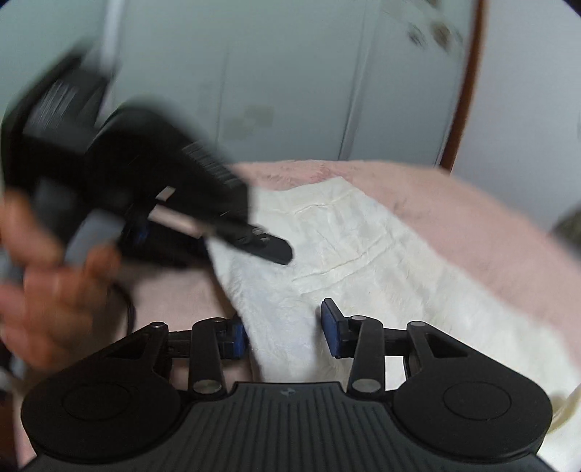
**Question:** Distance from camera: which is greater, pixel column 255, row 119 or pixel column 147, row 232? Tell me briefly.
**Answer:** Pixel column 255, row 119 is deeper.

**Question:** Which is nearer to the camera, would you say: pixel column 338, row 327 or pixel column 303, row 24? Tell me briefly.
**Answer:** That's pixel column 338, row 327.

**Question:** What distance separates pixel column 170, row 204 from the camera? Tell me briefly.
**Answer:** The camera is 13.3 cm from pixel column 170, row 204.

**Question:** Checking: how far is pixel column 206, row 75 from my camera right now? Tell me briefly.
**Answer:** Around 55.9 cm.

